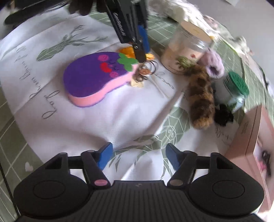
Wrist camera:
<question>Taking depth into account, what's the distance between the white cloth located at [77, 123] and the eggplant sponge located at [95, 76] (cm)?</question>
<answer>6.5</answer>
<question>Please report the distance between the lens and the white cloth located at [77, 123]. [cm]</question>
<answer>15.5</answer>
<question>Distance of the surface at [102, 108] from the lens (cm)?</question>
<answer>17.3</answer>
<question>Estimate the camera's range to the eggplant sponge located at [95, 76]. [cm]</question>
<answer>14.9</answer>
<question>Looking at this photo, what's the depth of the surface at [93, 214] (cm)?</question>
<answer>3.5</answer>
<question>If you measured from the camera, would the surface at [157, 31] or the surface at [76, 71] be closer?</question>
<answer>surface at [76, 71]</answer>
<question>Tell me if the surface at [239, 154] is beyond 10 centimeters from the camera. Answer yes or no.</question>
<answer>yes</answer>
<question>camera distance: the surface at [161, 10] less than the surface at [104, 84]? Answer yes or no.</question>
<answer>no</answer>
